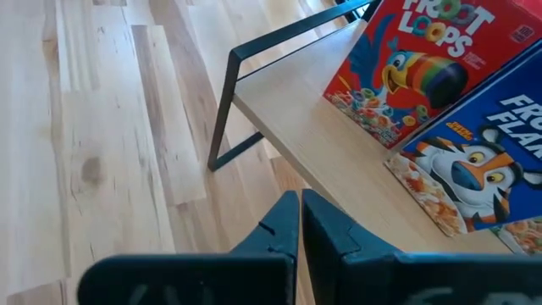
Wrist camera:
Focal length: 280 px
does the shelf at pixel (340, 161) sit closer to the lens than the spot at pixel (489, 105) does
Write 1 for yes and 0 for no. 0
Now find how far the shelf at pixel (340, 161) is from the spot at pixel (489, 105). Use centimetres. Estimated: 9.5 centimetres.
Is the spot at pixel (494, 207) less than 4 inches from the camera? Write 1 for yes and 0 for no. 0
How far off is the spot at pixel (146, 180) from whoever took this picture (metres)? 0.302 metres.
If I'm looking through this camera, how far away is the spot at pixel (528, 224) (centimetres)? Roughly 19.5 centimetres.
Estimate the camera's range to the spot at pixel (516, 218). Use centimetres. 16.0 centimetres.
